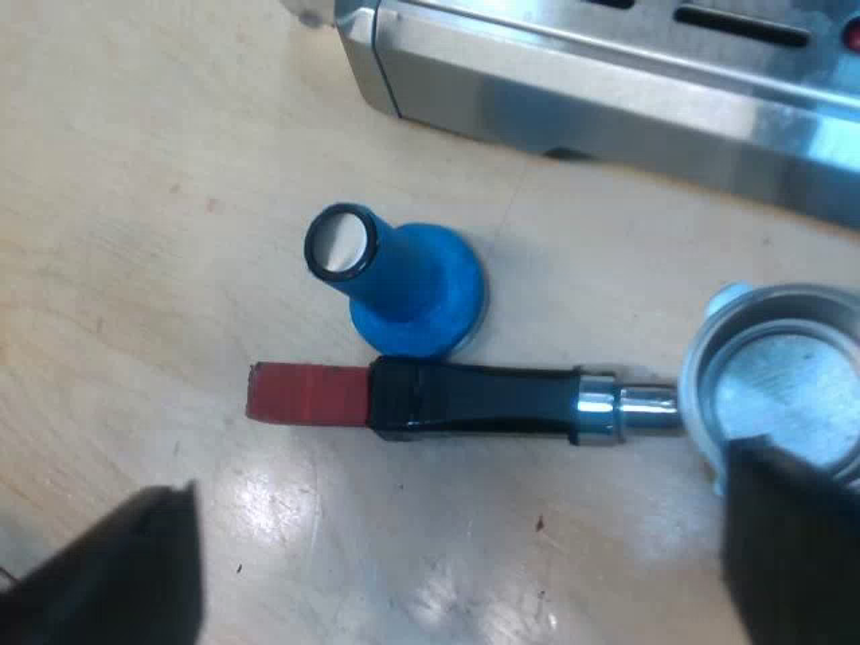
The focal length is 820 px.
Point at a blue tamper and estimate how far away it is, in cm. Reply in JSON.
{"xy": [410, 278], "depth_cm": 25.8}
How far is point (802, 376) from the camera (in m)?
0.235
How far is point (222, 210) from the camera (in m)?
0.340
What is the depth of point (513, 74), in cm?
24.5
